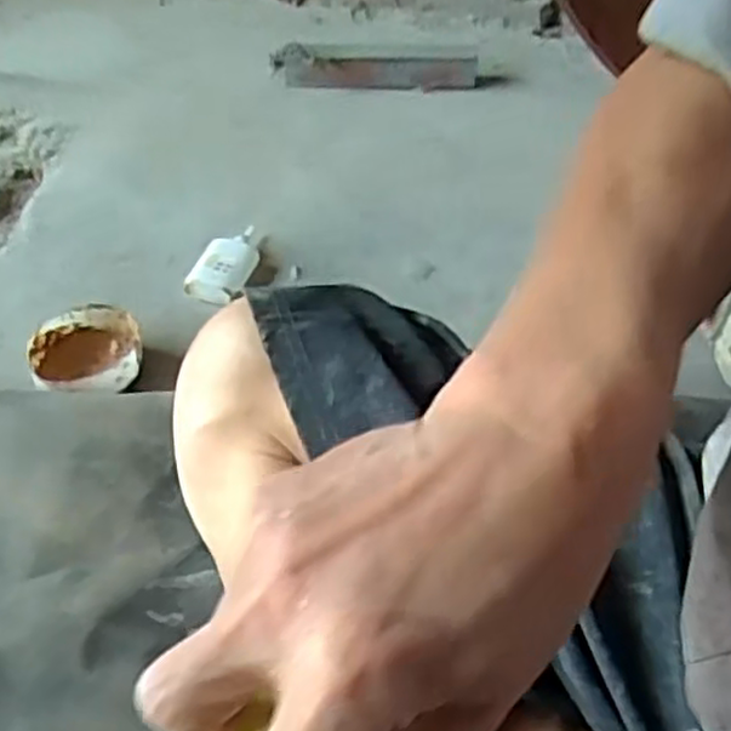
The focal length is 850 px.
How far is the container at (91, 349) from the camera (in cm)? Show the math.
Endpoints: (27, 349), (142, 348)
True size ≈ 10.1 cm
Apparent size = √((142 − 27)² + (349 − 348)²) = 115 px
Distance from the camera = focal length × true size / apparent size = 850 × 10.1 / 115 = 74.7 cm
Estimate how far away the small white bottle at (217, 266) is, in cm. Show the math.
Endpoints: (253, 226), (201, 301)
True size ≈ 9.0 cm
Apparent size = √((253 − 201)² + (301 − 226)²) = 91 px
Distance from the camera = focal length × true size / apparent size = 850 × 9.0 / 91 = 84.1 cm
